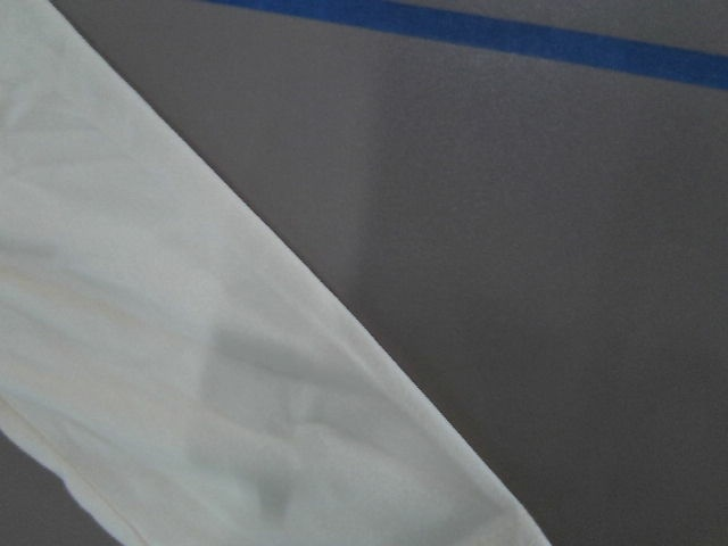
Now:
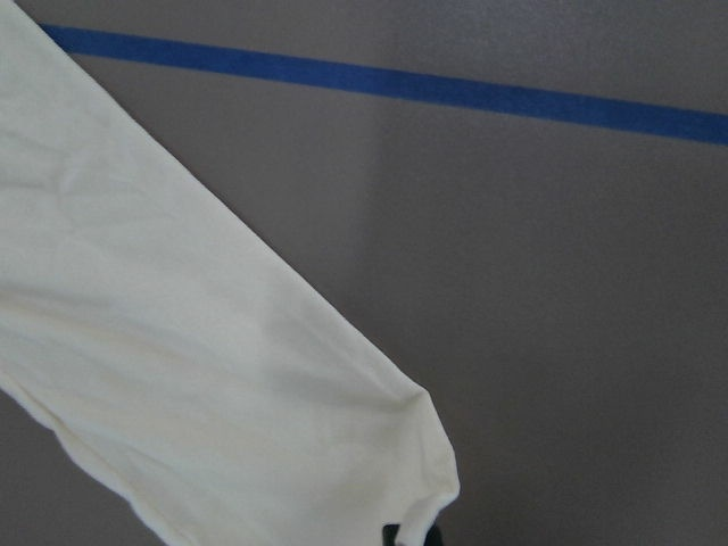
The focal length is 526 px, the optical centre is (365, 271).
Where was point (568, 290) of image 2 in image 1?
[574, 256]
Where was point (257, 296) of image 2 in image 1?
[220, 250]
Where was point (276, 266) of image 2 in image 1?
[244, 217]
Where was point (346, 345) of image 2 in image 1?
[318, 309]
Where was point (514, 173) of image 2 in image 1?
[518, 121]
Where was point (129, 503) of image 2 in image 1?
[62, 480]
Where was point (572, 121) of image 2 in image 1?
[586, 63]
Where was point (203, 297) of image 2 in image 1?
[159, 250]
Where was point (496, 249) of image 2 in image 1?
[494, 206]
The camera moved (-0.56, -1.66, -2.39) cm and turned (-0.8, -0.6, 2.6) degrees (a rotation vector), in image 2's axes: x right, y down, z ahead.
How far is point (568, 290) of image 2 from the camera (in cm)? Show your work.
Same point in image 1: (574, 256)
Lens distortion: small
Corrected for the turn = (574, 256) rotated by (0.8, 0.6, -2.6) degrees = (579, 239)
Shift in y = 239 - 290 = -51 px
Pixels from centre = 239 - 271 = -32 px
Depth = (focal length * move down - pixels from centre * move ahead) / shift = (526 * (-1.66) - (-32) * (-2.39)) / (-51) = (-873.16 - 76.48) / (-51) = -949.64 / (-51) = 18.6 cm
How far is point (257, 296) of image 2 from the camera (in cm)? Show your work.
Same point in image 1: (220, 250)
Lens distortion: small
Corrected for the turn = (220, 250) rotated by (0.8, 0.6, -2.6) degrees = (225, 249)
Shift in y = 249 - 296 = -47 px
Pixels from centre = 249 - 271 = -22 px
Depth = (focal length * move down - pixels from centre * move ahead) / shift = (526 * (-1.66) - (-22) * (-2.39)) / (-47) = (-873.16 - 52.58) / (-47) = -925.74 / (-47) = 19.7 cm
